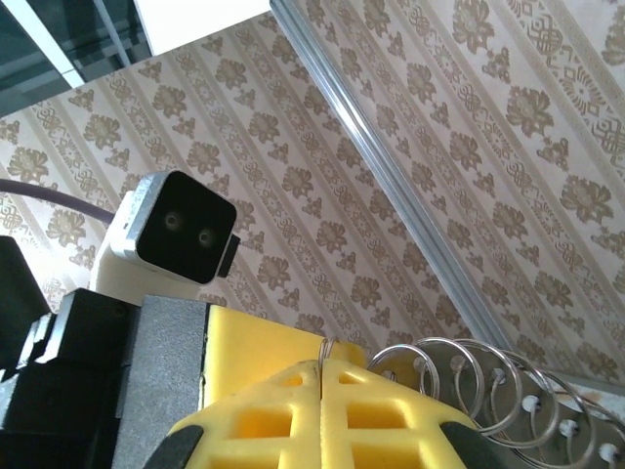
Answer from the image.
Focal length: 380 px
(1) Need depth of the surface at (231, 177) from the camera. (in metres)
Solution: About 0.779 metres.
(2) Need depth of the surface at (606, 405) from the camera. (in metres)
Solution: About 0.555 metres.
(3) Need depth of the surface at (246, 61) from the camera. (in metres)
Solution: About 0.820 metres.
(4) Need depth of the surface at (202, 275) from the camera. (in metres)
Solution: About 0.172 metres.
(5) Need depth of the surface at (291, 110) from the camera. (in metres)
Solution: About 0.827 metres.
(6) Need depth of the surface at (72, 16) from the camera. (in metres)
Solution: About 2.570 metres.
